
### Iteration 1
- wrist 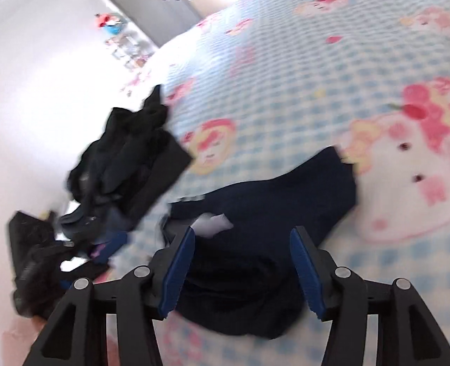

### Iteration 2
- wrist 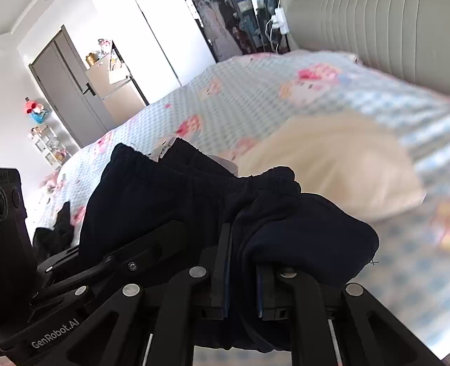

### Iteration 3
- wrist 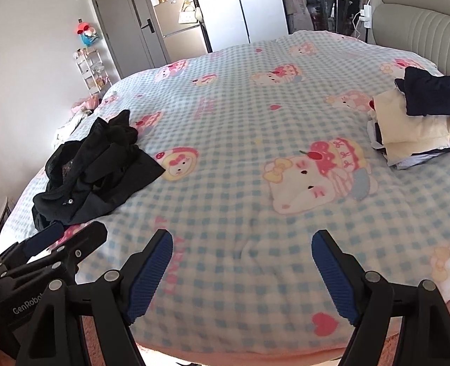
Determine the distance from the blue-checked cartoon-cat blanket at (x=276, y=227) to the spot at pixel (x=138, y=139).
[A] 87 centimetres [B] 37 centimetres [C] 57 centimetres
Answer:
[C] 57 centimetres
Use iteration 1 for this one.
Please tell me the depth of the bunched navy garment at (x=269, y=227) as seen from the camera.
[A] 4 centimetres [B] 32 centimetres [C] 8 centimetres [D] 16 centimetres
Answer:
[D] 16 centimetres
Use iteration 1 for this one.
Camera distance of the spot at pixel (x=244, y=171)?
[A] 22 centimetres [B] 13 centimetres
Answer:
[A] 22 centimetres
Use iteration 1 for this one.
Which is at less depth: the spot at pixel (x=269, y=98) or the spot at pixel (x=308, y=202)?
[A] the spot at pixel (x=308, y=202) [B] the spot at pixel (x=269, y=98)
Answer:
[A] the spot at pixel (x=308, y=202)
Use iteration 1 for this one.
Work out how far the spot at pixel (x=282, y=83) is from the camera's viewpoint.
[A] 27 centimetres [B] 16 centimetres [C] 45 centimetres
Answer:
[A] 27 centimetres
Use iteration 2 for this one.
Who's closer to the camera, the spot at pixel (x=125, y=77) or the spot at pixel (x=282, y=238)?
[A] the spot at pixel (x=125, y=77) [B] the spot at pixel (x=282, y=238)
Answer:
[B] the spot at pixel (x=282, y=238)
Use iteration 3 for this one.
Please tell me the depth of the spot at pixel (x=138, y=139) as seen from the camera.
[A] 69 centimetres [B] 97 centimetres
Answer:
[A] 69 centimetres
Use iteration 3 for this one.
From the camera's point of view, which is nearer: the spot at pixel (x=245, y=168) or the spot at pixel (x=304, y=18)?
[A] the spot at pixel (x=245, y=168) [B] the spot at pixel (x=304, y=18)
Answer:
[A] the spot at pixel (x=245, y=168)
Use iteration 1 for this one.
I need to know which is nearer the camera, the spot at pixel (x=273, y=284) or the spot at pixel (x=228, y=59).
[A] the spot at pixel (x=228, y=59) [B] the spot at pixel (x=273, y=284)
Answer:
[B] the spot at pixel (x=273, y=284)
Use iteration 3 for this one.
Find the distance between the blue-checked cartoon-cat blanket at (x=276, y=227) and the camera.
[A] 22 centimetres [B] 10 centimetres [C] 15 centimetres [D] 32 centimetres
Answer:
[D] 32 centimetres
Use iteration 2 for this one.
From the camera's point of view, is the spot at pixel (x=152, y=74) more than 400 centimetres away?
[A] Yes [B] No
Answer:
[B] No
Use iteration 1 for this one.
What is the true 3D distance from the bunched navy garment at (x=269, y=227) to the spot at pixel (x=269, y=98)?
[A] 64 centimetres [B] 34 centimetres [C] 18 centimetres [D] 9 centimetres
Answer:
[C] 18 centimetres
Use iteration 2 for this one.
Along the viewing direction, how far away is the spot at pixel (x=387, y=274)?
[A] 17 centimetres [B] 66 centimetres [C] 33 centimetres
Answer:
[A] 17 centimetres
